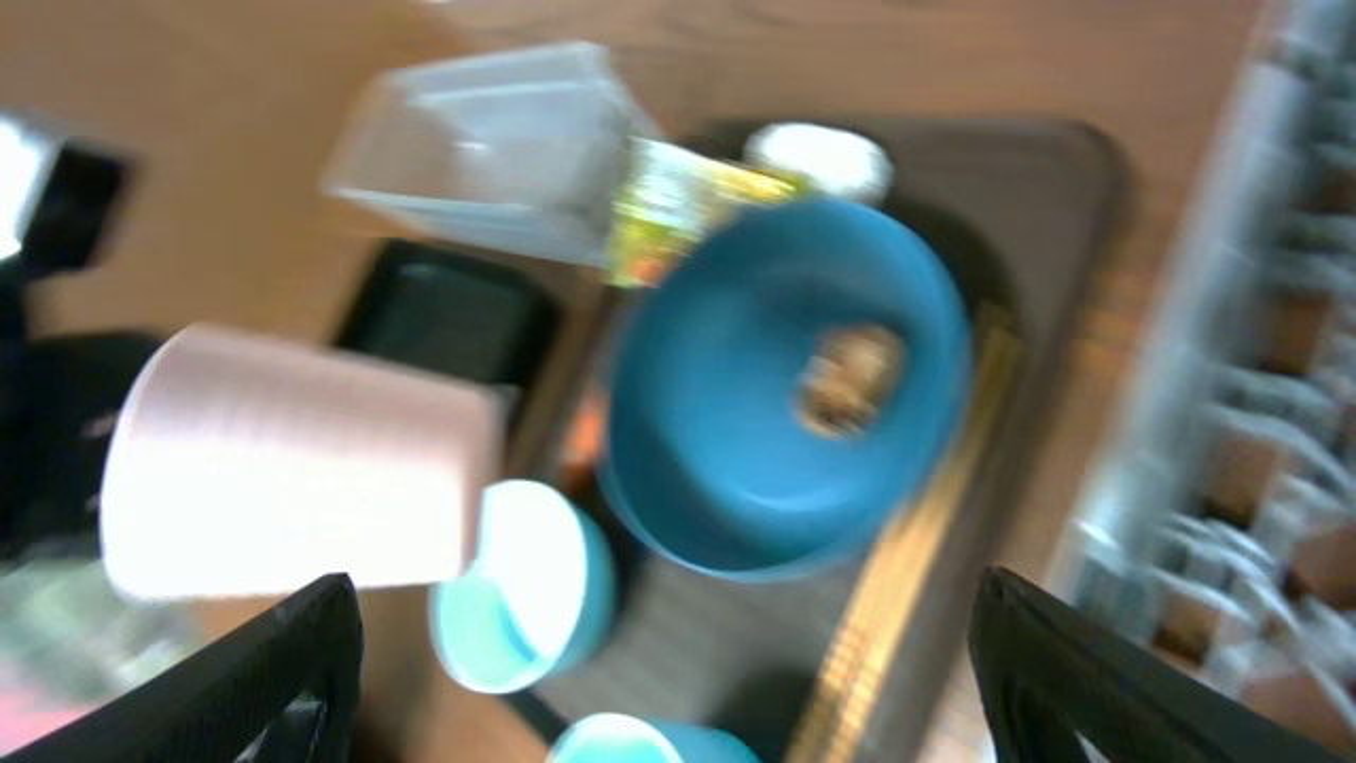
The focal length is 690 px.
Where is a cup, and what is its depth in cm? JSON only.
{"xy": [520, 615], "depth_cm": 43.8}
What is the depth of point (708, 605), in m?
0.370
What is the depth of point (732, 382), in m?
0.410
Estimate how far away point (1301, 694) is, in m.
0.227
